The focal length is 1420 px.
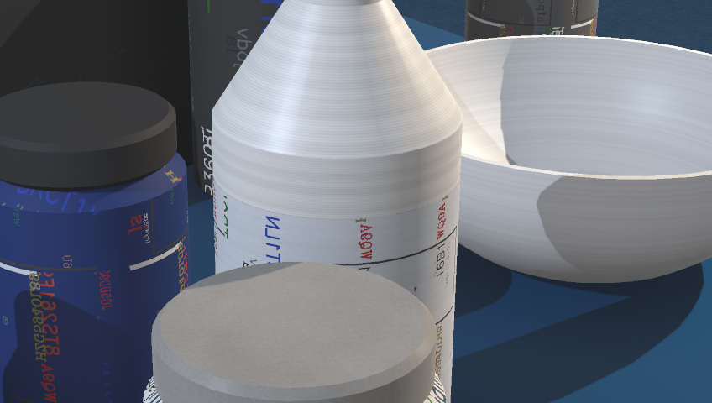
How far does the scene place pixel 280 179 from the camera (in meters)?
0.363

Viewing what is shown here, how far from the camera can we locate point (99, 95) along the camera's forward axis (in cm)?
45.2

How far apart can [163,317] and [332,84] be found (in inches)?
3.04

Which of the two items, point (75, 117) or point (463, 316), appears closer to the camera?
point (75, 117)

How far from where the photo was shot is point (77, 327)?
0.431 meters

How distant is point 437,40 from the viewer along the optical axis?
0.861m

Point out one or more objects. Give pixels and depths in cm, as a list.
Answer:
- bowl (587, 132): 64.5 cm

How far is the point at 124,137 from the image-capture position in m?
0.418

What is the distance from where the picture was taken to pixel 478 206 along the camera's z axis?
0.512 meters

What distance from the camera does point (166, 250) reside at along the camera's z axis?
438 mm

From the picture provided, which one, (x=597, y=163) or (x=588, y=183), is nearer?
(x=588, y=183)

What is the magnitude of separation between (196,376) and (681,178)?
243 mm

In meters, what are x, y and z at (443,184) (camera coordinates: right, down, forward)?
(0.023, -0.005, 0.376)

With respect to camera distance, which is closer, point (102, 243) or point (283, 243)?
point (283, 243)

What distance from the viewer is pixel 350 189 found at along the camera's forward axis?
14.20 inches

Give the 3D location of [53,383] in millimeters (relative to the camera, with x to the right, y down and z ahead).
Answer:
(-94, 56, 439)

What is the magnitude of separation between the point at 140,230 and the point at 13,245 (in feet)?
0.125

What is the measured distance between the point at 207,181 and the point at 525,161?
14.3 cm
